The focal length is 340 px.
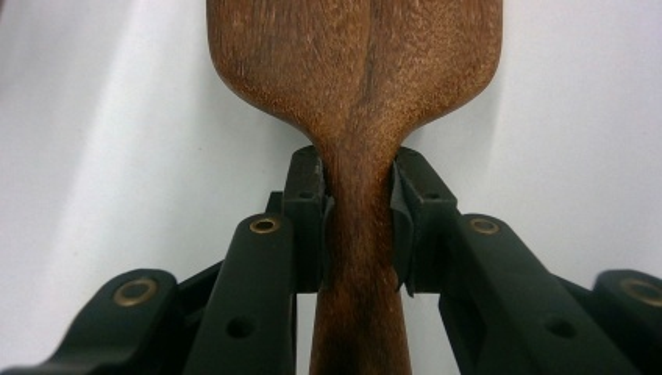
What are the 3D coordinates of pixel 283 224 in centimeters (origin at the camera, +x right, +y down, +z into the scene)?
(-1.0, 0.8, 7.3)

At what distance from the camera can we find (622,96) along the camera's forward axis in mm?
125

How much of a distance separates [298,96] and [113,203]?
3.45 inches

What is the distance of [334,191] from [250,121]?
0.189 ft

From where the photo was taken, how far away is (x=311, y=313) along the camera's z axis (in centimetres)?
11.0

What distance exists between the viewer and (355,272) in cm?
8.3

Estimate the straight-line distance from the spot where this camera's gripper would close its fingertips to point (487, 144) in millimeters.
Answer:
52

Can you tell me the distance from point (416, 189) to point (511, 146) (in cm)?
6.9

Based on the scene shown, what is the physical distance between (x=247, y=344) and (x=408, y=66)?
0.229ft

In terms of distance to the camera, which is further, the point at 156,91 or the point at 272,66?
the point at 156,91

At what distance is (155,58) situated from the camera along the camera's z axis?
0.129 metres

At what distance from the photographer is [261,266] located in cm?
6.2

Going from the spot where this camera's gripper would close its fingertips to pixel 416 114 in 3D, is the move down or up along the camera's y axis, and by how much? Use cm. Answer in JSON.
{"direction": "up", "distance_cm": 2.0}

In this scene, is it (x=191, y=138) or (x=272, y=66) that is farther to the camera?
(x=191, y=138)

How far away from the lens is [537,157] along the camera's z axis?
123mm

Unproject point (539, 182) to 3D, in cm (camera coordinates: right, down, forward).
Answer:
(7.6, -0.2, 12.2)

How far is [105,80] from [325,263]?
11.4 centimetres

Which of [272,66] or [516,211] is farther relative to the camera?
[516,211]

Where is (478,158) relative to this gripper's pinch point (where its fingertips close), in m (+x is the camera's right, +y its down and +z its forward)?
(0.044, -0.013, 0.012)

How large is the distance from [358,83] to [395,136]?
0.016 m

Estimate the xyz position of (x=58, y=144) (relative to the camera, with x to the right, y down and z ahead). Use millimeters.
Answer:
(-103, -16, 126)

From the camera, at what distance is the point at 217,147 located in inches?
4.94

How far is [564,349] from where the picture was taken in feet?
0.147

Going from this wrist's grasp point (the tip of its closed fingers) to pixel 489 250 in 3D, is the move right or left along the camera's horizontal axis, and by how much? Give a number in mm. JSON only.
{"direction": "right", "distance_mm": 19}

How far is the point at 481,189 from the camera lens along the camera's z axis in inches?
4.82
